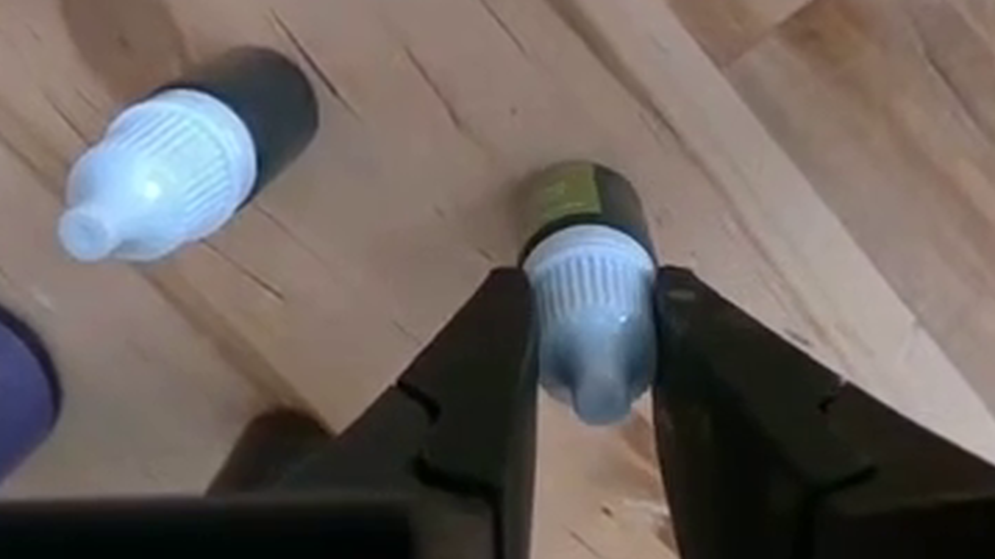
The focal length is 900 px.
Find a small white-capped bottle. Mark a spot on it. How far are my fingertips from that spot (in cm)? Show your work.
Where the fingertips would meet: pixel (599, 301), depth ~ 10.9 cm
Small white-capped bottle: pixel (193, 151), depth ~ 10.4 cm
Forward = object depth - fingertip depth = 10.4 - 10.9 = -0.5 cm
Right of the fingertips ~ -4.7 cm
Down from the fingertips ~ -1.8 cm
Distance = sqrt(forward**2 + right**2 + down**2) = sqrt((-0.5)**2 + (-4.7)**2 + (-1.8)**2) = 5.1 cm
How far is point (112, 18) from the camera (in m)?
0.135
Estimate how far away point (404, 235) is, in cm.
14.2
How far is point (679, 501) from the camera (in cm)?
8.8
